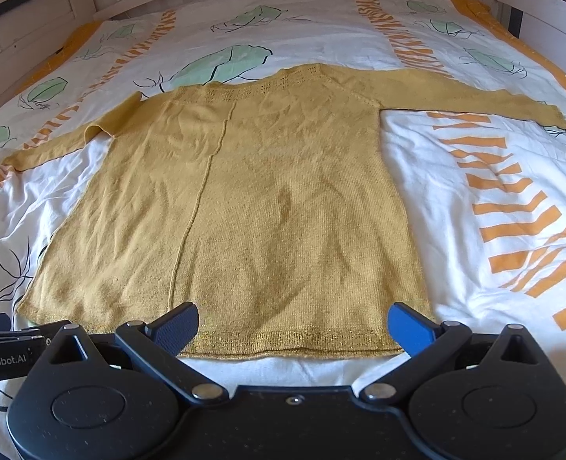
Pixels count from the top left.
What's the camera depth reading for the spot at (495, 253)?
Answer:
20.4 centimetres
Can you estimate how far the spot at (242, 66) is from the spot at (495, 253)?
Answer:
54.5 centimetres
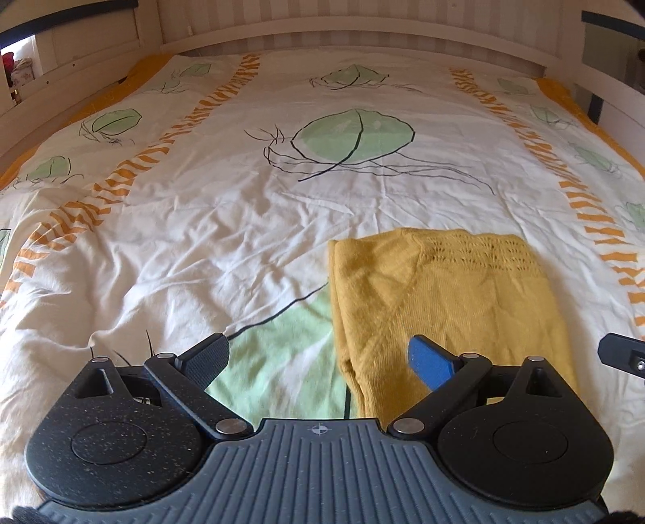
What's the camera depth reading for the spot at (141, 164)?
Answer:
49.1 centimetres
Can you estimate how far the spot at (556, 169) is from the spot at (255, 138)?
Answer:
61.3 centimetres
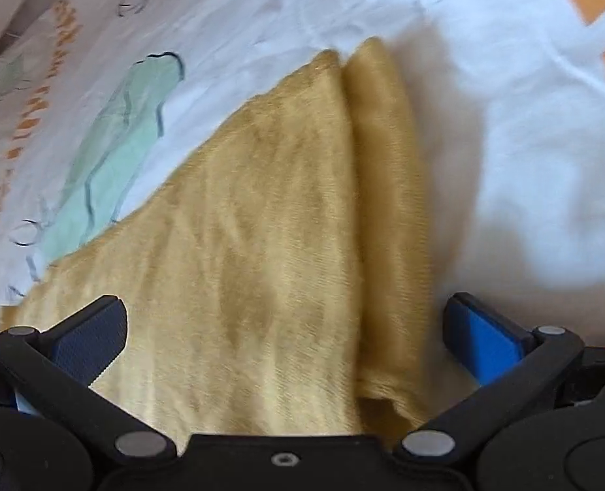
What's the camera depth reading for the spot at (226, 275)?
Answer:
20.2 centimetres
Can you estimate how far the spot at (404, 195) is from the spot at (455, 132)?
Answer:
2.9 centimetres
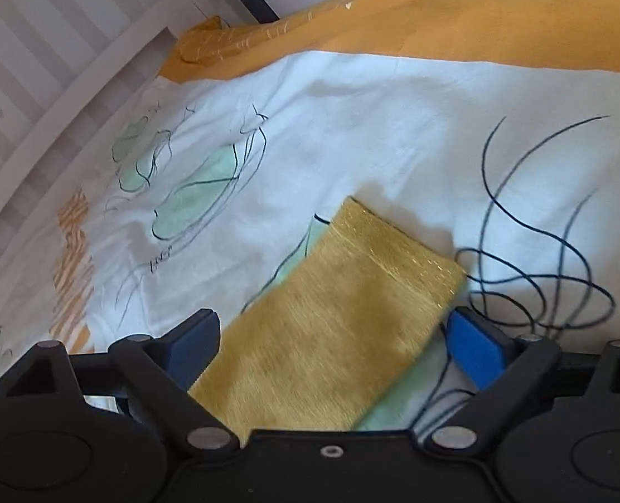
What's the camera depth reading for the spot at (122, 231)?
Answer:
47.3 centimetres
Can you estimate how far the spot at (20, 142) is from the spot at (237, 491)?
Answer:
113.1 centimetres
